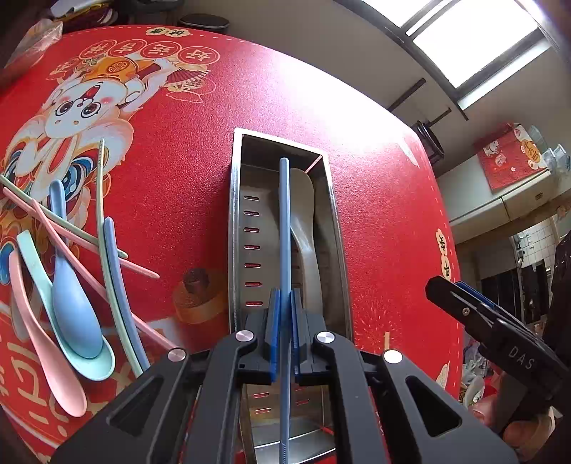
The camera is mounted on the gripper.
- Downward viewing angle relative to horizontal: 56 degrees
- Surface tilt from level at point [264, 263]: 1 degree
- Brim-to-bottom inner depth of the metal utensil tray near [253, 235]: 4.0 cm
